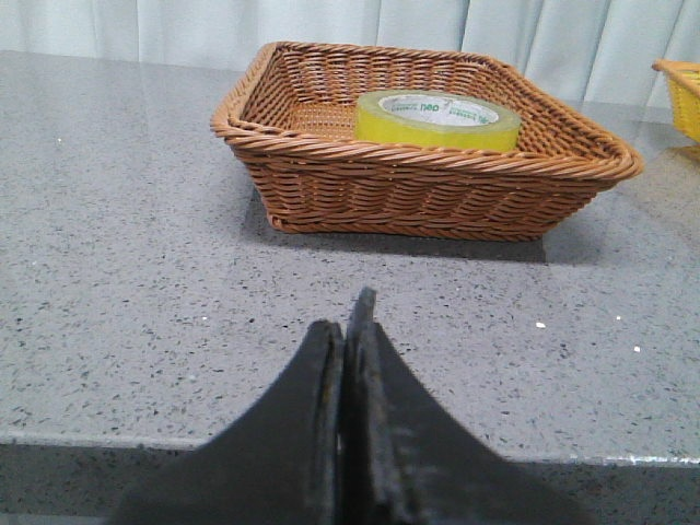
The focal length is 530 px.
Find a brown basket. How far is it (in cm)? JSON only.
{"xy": [286, 119], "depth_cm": 47.8}
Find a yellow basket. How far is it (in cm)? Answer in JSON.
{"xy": [681, 73], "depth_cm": 55.8}
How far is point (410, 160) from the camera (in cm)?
27.0
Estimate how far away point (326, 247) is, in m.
0.312
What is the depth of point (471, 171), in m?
0.276
